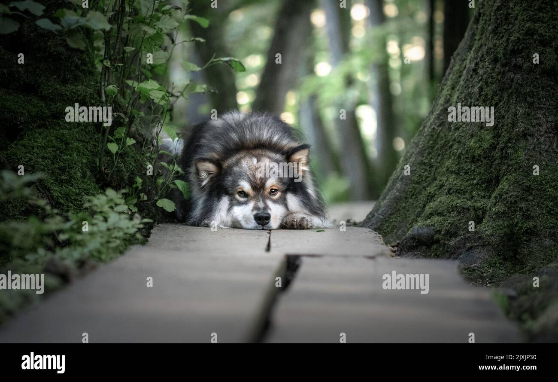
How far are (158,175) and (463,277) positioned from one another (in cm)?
324

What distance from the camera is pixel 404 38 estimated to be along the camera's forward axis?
1803 centimetres

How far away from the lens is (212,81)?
11141mm

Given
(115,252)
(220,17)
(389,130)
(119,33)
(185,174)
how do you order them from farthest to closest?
(389,130)
(220,17)
(185,174)
(119,33)
(115,252)

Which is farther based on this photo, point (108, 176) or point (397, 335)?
point (108, 176)

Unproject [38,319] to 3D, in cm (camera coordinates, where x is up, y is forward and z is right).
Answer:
(-57, 218, -106)

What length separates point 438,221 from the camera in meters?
4.38

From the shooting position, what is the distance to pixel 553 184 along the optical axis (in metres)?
3.86

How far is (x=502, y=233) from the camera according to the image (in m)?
3.90

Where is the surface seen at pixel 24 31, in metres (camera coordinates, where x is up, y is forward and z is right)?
(1.45, 4.49, -2.31)

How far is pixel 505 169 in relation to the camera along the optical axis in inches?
162

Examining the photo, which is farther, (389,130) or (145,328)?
(389,130)

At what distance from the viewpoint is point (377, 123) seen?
15250 mm

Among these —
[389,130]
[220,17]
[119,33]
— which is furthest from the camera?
[389,130]

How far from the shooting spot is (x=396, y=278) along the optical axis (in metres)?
2.90

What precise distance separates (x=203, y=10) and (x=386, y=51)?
6.24 metres

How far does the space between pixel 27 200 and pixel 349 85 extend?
13966 millimetres

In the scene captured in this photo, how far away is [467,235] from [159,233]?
2.56 meters

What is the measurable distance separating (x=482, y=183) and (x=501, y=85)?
874 millimetres

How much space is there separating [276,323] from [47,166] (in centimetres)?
285

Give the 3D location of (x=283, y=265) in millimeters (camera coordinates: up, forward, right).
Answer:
(-480, 3193, 32)

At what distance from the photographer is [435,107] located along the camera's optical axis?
544 cm

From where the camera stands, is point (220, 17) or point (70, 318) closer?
point (70, 318)
